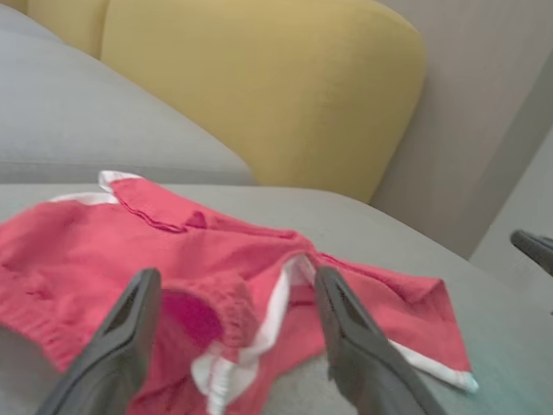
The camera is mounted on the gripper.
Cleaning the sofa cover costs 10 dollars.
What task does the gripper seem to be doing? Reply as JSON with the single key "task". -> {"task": "handling a piece of clothing on a sofa, perhaps to pick it up or fold it"}
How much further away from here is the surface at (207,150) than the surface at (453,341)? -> around 0.424m
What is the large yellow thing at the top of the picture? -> It looks like the padded backrest of a sofa.
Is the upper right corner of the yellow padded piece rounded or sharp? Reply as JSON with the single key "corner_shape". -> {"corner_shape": "rounded"}
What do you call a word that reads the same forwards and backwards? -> A palindrome
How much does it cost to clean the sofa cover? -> 10 dollars
